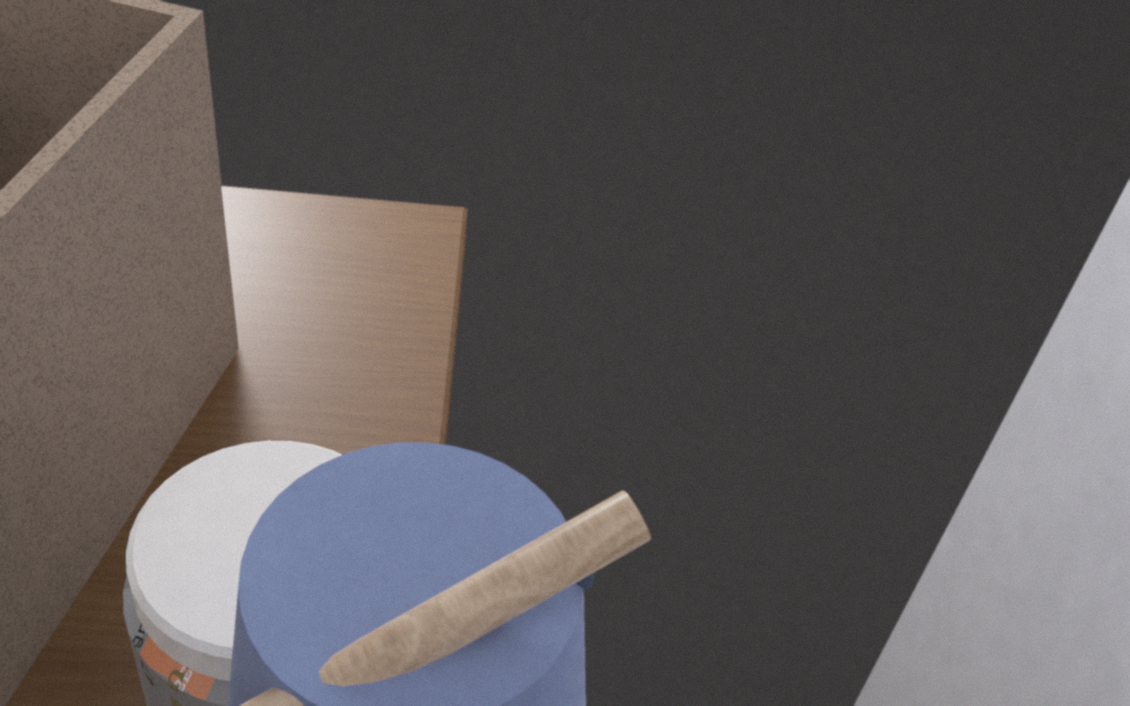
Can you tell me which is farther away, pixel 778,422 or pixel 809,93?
Pixel 809,93

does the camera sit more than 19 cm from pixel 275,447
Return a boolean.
True

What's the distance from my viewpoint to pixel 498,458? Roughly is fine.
155 cm

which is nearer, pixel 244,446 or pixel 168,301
Pixel 244,446

